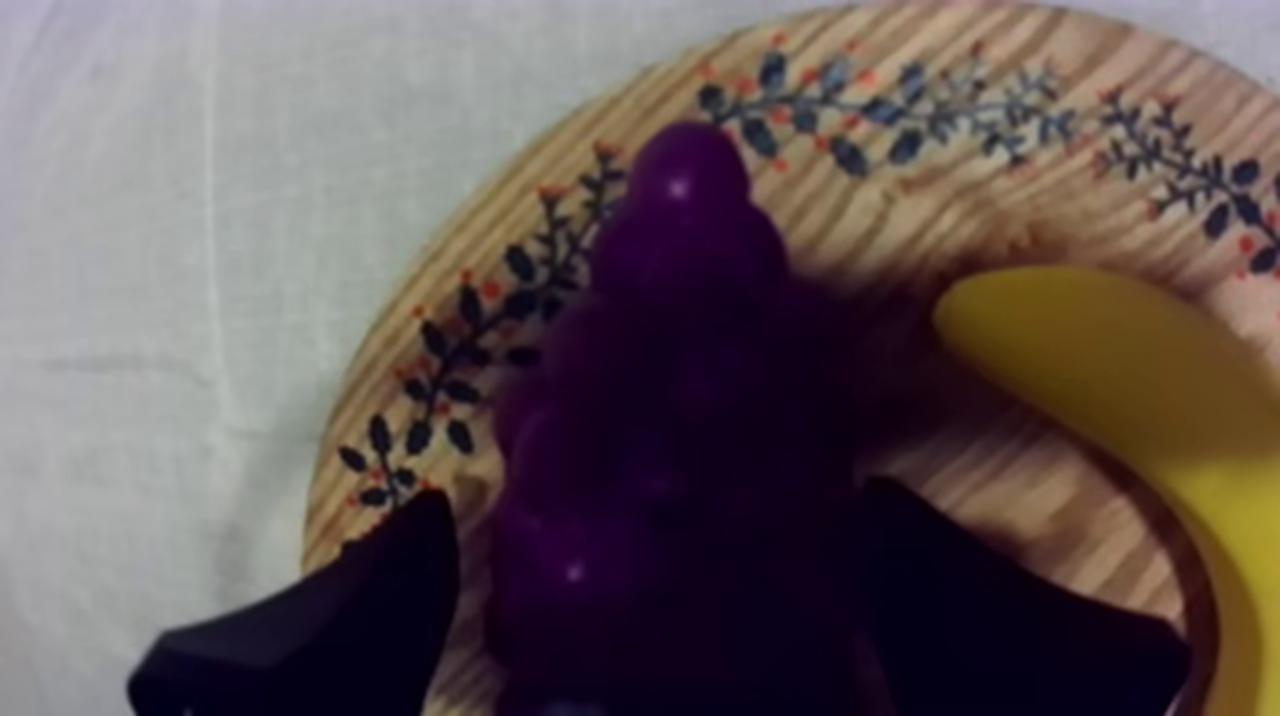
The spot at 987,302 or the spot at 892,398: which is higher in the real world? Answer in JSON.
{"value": "spot at 987,302"}
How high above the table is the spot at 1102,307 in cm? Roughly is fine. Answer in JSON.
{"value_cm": 3}
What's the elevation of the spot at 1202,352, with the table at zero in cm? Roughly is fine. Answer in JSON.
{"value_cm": 4}
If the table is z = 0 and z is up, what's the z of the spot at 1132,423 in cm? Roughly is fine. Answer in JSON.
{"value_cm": 3}
